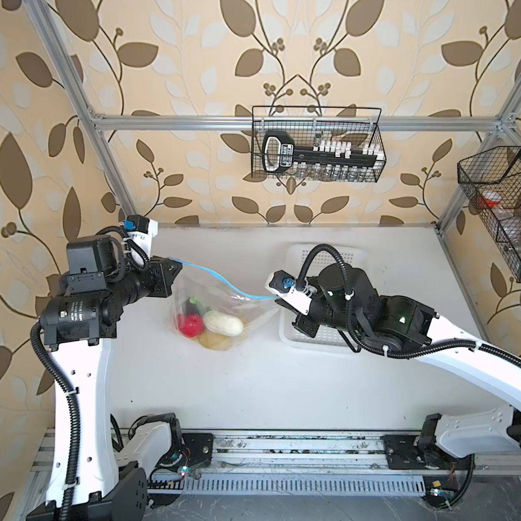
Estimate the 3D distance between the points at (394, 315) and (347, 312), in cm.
7.0
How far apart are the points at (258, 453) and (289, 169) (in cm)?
72.4
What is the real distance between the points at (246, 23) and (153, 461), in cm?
95.2
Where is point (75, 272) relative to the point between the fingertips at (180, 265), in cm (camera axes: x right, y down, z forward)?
-8.9, 0.5, -20.8
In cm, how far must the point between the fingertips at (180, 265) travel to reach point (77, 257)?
22.8
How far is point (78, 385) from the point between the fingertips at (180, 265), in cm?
30.9
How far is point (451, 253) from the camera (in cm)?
120.0
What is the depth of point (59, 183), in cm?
82.4
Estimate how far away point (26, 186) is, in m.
0.73
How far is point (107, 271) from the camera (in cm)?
47.8
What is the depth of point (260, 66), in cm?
83.3
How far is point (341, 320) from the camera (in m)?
0.49
